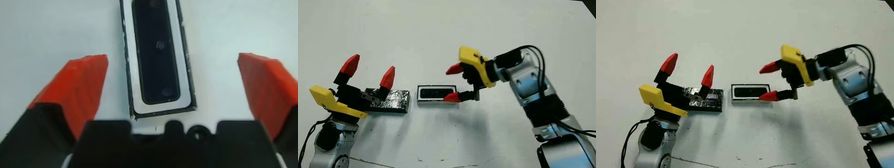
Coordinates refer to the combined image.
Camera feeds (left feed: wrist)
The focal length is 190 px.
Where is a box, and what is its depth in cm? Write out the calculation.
Position in the image: (128, 57)
Opposite edges: (124, 54), (186, 45)
Apparent span = sqrt((186 - 124)**2 + (54 - 45)**2) = 63 px
True span ~ 4.7 cm
Distance = focal length * true span / apparent span = 190 * 4.7 / 63 = 14.2 cm
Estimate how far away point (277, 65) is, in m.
0.092
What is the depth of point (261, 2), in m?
0.179
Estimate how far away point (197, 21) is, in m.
0.172
